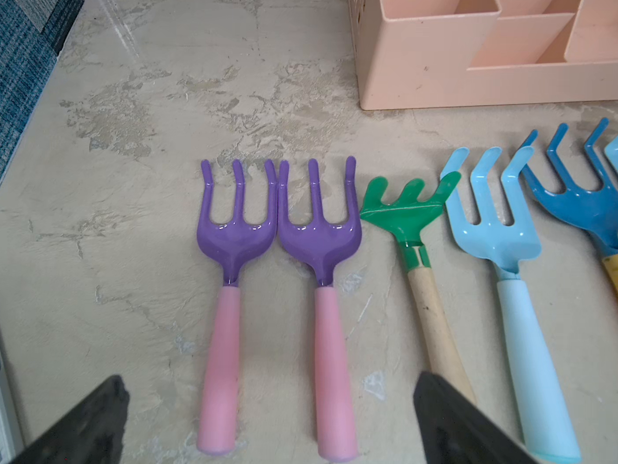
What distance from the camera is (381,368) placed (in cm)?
22.7

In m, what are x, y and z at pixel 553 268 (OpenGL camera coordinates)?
(0.191, -0.027, -0.258)

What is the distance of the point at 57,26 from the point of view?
41.8cm

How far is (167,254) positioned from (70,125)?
0.207 metres

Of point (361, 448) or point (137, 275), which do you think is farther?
point (137, 275)

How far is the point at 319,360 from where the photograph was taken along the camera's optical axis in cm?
21.1

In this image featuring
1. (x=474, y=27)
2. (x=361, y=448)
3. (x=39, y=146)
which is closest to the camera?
(x=361, y=448)

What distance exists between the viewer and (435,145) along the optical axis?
30.0 centimetres

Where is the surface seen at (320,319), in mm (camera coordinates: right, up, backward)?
(7, -60, -221)

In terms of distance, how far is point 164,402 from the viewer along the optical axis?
21.3 centimetres

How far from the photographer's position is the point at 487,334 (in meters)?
0.238

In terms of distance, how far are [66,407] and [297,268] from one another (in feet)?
0.669

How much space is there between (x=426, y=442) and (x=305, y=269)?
0.164 m

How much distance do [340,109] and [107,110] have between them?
0.881ft

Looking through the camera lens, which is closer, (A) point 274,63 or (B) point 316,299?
(B) point 316,299

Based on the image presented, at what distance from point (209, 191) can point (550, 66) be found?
1.033ft

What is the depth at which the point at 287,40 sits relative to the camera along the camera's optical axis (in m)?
0.356

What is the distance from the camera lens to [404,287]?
0.819 ft

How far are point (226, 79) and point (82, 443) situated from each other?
34.5 centimetres

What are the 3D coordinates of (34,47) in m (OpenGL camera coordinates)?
(-0.400, 0.252, -0.381)

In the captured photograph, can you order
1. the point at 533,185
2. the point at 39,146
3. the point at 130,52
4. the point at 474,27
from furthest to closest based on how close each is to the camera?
the point at 130,52
the point at 39,146
the point at 533,185
the point at 474,27

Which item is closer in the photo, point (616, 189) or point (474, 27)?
point (474, 27)

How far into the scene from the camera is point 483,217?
26.8cm
